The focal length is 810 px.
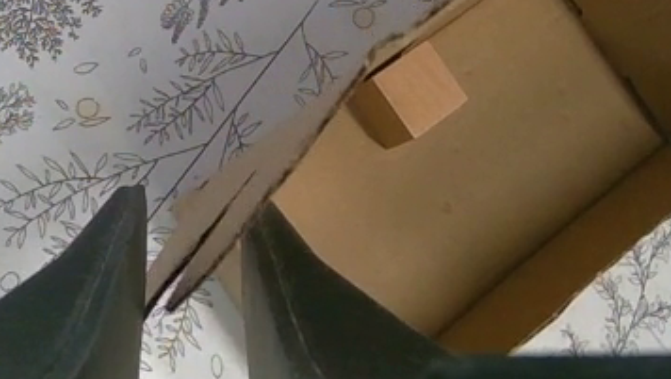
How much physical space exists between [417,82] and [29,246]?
0.454 feet

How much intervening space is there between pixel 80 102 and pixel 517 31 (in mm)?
168

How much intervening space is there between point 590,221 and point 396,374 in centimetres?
25.3

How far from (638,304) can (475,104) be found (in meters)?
0.10

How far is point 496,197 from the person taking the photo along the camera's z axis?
312mm

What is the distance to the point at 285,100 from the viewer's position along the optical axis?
28.9 centimetres

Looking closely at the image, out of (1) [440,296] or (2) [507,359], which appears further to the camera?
(1) [440,296]

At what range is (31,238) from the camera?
0.26m

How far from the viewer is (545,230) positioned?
1.037 feet

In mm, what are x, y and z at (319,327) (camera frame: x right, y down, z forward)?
(-2, 14, 87)

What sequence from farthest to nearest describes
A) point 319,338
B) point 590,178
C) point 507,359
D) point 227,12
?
1. point 590,178
2. point 227,12
3. point 319,338
4. point 507,359

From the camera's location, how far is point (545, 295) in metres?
0.29

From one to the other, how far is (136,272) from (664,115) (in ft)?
0.85

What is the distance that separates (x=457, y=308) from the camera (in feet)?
0.99

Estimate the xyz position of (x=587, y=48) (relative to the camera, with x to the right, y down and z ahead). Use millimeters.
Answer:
(97, -56, 330)

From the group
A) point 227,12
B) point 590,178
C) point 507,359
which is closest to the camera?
point 507,359

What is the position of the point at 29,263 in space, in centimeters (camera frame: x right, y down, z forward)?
(-9.9, 2.4, 25.5)

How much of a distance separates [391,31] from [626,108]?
99 millimetres

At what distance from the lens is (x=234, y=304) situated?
0.904 ft

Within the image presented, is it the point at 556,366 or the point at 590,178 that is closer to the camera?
the point at 556,366

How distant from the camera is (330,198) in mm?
290

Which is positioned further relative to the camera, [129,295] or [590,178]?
[590,178]

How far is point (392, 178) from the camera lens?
0.30 metres
